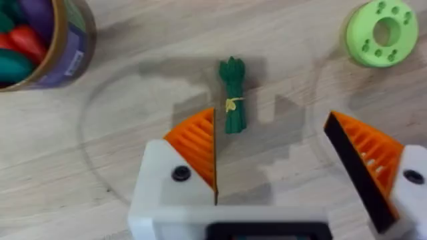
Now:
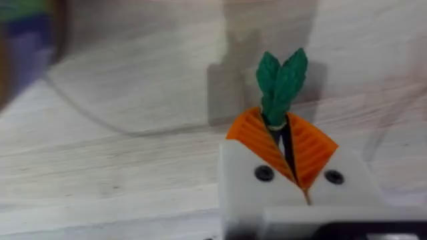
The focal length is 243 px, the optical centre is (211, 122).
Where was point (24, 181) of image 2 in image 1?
[24, 194]
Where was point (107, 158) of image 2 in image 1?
[102, 158]
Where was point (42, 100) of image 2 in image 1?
[55, 111]
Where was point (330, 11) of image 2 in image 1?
[249, 28]
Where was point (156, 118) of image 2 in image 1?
[143, 116]
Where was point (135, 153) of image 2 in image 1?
[126, 150]
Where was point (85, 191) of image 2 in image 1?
[80, 198]
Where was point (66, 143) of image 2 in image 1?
[69, 148]
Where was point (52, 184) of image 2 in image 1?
[50, 194]
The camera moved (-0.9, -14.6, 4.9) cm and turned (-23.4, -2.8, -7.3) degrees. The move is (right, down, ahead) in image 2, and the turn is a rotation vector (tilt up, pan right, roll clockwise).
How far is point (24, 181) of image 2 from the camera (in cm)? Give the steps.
In image 1: (24, 194)
Lens distortion: small
Without the rotation = (24, 194) rotated by (23.4, 2.8, 7.3) degrees = (44, 70)
Shift in y = 70 - 181 = -111 px
Pixels from centre = 70 - 122 = -52 px
Depth = (focal length · move down - pixels from centre · move ahead) / shift = (243 · (-14.6) - (-52) · 4.9) / (-111) = (-3547.8 - (-254.8)) / (-111) = -3293 / (-111) = 29.7 cm
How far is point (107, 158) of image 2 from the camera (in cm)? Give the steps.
In image 1: (102, 158)
Lens distortion: small
Without the rotation = (102, 158) rotated by (23.4, 2.8, 7.3) degrees = (115, 44)
Shift in y = 44 - 158 = -114 px
Pixels from centre = 44 - 122 = -78 px
Depth = (focal length · move down - pixels from centre · move ahead) / shift = (243 · (-14.6) - (-78) · 4.9) / (-114) = (-3547.8 - (-382.2)) / (-114) = -3165.6 / (-114) = 27.8 cm
